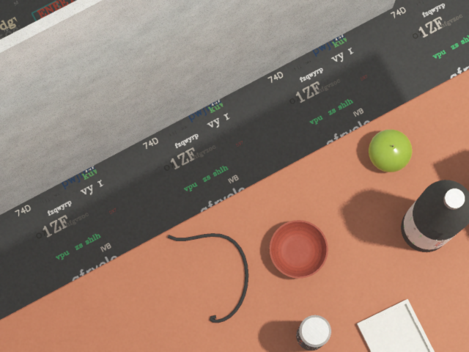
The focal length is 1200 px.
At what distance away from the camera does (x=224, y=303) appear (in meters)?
2.14

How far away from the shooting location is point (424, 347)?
6.945ft

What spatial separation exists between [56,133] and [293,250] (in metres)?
0.68

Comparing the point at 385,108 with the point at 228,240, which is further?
the point at 385,108

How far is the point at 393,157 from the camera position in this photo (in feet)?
6.94

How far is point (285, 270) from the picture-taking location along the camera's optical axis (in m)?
2.13

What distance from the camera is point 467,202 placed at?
190.6 cm

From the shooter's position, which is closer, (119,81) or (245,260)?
(245,260)

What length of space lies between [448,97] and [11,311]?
126.6 cm

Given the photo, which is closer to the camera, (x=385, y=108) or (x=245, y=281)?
(x=245, y=281)

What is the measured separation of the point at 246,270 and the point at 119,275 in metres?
0.23

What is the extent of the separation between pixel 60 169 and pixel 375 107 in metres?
0.80

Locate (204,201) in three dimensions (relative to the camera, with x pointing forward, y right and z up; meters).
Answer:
(2.967, -0.075, -0.062)

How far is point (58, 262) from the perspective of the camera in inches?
115.78

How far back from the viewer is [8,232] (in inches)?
116.39

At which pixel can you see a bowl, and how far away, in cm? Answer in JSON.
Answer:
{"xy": [298, 248], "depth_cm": 215.1}

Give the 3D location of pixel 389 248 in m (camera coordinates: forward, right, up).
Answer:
(2.154, 0.278, -0.129)

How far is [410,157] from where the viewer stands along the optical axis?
2140 mm
